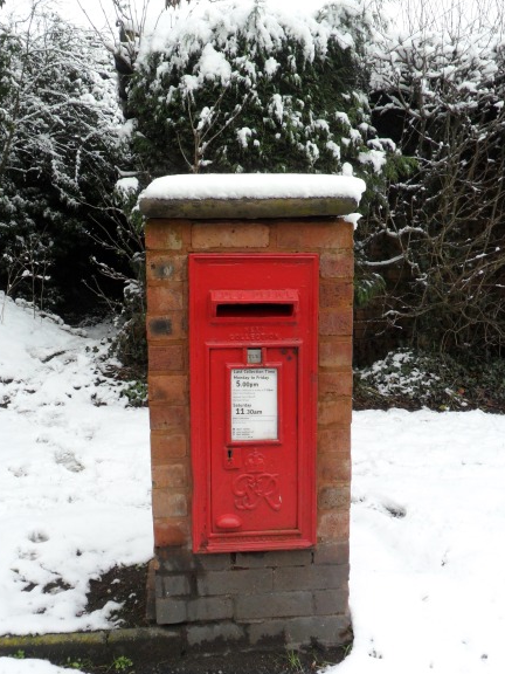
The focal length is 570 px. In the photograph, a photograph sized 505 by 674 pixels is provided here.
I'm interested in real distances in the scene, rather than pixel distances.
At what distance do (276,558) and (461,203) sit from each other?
15.6 feet

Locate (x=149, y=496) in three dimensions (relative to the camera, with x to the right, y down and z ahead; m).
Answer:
(-0.65, 1.01, 3.64)

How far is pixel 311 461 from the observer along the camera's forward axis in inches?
87.1

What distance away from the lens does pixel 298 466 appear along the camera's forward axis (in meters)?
2.21

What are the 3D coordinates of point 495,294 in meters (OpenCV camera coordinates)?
(2.57, -0.45, 6.03)

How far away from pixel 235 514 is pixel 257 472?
19cm

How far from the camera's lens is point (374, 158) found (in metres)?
4.97

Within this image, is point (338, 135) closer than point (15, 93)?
Yes

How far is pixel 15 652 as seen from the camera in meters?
2.28

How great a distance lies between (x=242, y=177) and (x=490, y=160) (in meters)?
4.33

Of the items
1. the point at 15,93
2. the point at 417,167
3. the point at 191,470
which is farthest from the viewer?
the point at 15,93

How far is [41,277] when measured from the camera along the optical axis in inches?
288

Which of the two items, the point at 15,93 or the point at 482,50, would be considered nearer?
the point at 482,50

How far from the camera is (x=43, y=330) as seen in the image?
271 inches

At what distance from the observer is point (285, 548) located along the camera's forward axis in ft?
7.39

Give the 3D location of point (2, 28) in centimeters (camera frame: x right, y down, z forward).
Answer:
(-314, -388, 713)

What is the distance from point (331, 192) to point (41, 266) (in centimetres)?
677

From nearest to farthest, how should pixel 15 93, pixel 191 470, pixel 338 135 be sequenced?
1. pixel 191 470
2. pixel 338 135
3. pixel 15 93

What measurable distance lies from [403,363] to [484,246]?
4.65ft

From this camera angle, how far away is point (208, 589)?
90.7 inches

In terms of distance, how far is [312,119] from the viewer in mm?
4725

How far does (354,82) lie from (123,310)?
3.25m

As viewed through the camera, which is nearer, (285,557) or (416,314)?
(285,557)
